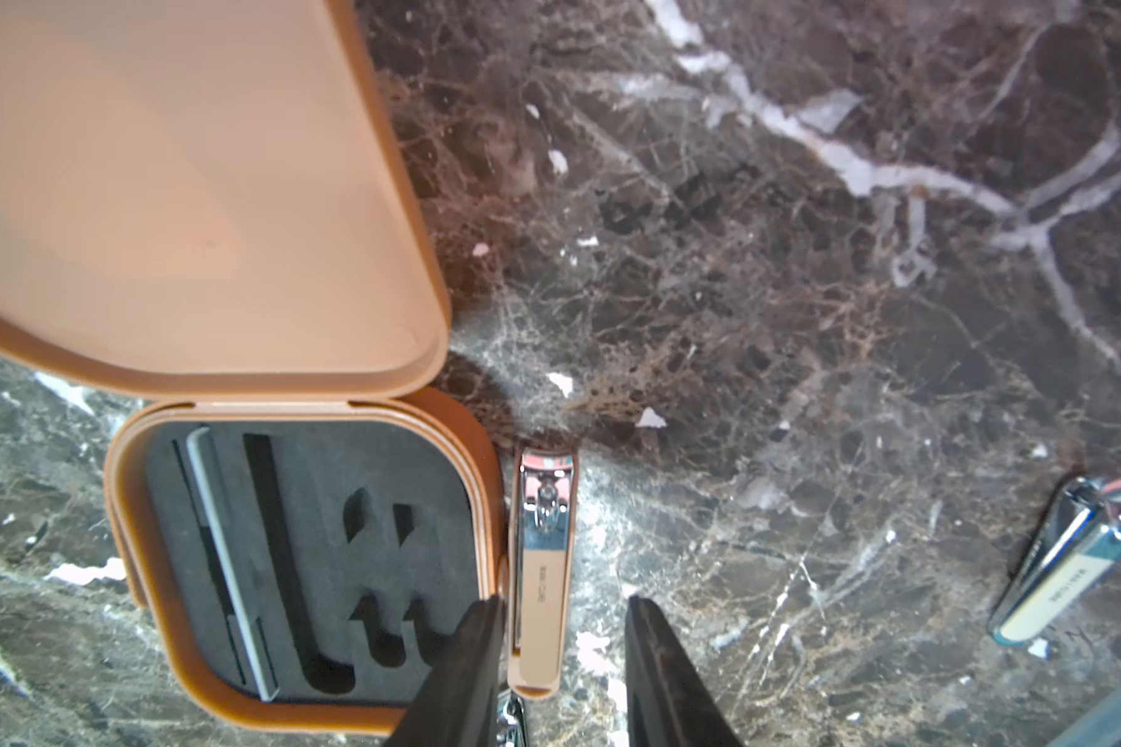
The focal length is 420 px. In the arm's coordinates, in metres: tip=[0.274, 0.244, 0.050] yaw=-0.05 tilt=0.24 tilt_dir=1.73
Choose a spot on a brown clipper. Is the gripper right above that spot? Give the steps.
Brown clipper: pixel (543, 581)
Where the gripper would land: (567, 548)
Offset right in the picture ≈ -0.007 m
Offset up in the picture ≈ -0.011 m
Picture right, in the arm's axes = (cos(yaw), sin(yaw)) = (cos(-0.05), sin(-0.05)) = (0.999, -0.050)
Picture up, in the arm's axes = (-sin(yaw), cos(yaw)) = (0.050, 0.999)
Move = offset right · picture right + offset up · picture up = -0.007 · (0.999, -0.050) + (-0.011) · (0.050, 0.999) = (-0.008, -0.011) m
New position = tip + move = (0.274, 0.244) + (-0.008, -0.011) = (0.266, 0.233) m
Length of the move = √((-0.008)² + (-0.011)²) = 0.014 m
Lined up (within 0.02 m)? 0.014 < 0.02, so yes
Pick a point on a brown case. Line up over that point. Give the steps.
Brown case: pixel (302, 556)
Where the gripper would land: (567, 548)
Offset right in the picture ≈ -0.081 m
Offset up in the picture ≈ -0.007 m
Picture right, in the arm's axes = (cos(yaw), sin(yaw)) = (cos(-0.05), sin(-0.05)) = (0.999, -0.050)
Picture up, in the arm's axes = (-sin(yaw), cos(yaw)) = (0.050, 0.999)
Move = offset right · picture right + offset up · picture up = -0.081 · (0.999, -0.050) + (-0.007) · (0.050, 0.999) = (-0.081, -0.003) m
New position = tip + move = (0.274, 0.244) + (-0.081, -0.003) = (0.193, 0.241) m
Length of the move = √((-0.081)² + (-0.003)²) = 0.081 m
Lined up to begin with (within 0.02 m)? 0.081 ≥ 0.02, so no
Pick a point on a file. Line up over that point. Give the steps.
File: pixel (232, 562)
Where the gripper would land: (567, 548)
Offset right in the picture ≈ -0.102 m
Offset up in the picture ≈ -0.008 m
Picture right, in the arm's axes = (cos(yaw), sin(yaw)) = (cos(-0.05), sin(-0.05)) = (0.999, -0.050)
Picture up, in the arm's axes = (-sin(yaw), cos(yaw)) = (0.050, 0.999)
Move = offset right · picture right + offset up · picture up = -0.102 · (0.999, -0.050) + (-0.008) · (0.050, 0.999) = (-0.102, -0.003) m
New position = tip + move = (0.274, 0.244) + (-0.102, -0.003) = (0.172, 0.241) m
Length of the move = √((-0.102)² + (-0.003)²) = 0.102 m
Lined up to begin with (within 0.02 m)? 0.102 ≥ 0.02, so no
